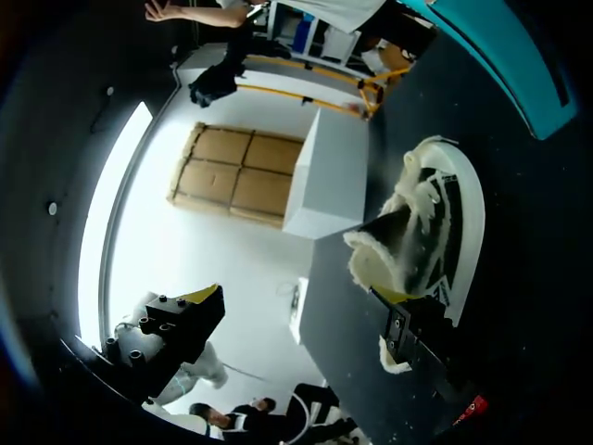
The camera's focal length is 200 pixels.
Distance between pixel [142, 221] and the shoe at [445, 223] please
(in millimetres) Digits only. 2024
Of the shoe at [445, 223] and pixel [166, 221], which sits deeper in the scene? pixel [166, 221]
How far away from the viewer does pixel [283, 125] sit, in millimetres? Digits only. 1785
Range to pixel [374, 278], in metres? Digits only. 0.188
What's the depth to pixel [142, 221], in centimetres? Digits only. 142.0
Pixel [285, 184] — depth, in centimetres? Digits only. 152.6
